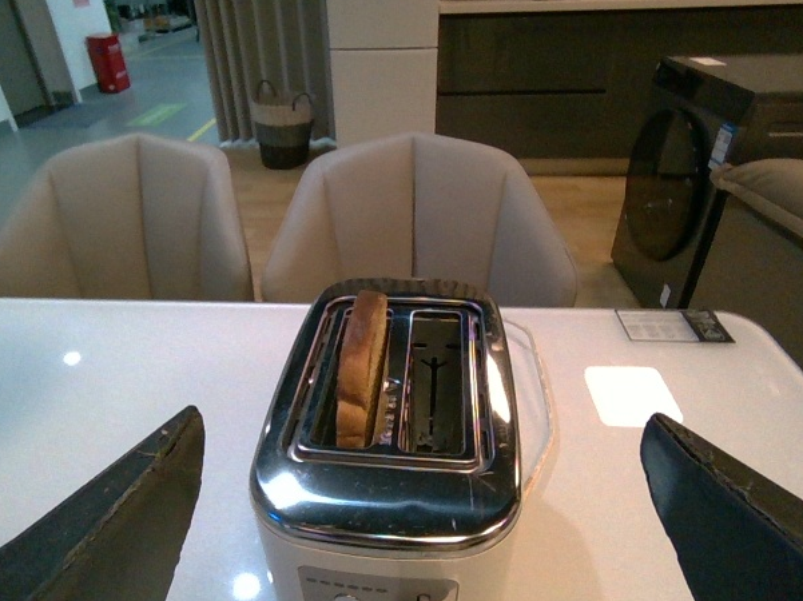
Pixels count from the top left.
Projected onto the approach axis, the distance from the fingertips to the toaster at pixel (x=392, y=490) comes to 4.4 inches.
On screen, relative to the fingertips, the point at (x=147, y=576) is lower.
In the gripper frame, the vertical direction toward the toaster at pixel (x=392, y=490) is down.
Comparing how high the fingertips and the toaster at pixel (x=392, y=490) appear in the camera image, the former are higher.
